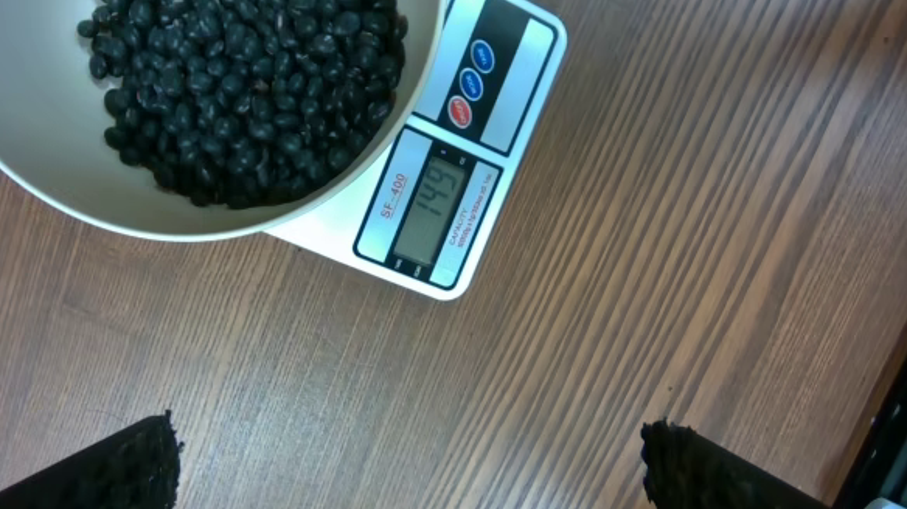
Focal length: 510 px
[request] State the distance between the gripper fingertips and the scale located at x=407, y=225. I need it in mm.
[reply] 166 mm
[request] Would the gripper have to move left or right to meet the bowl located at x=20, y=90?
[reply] left
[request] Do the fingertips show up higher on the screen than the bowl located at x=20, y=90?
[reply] no
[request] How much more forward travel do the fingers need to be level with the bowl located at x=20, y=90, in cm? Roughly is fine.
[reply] 12 cm
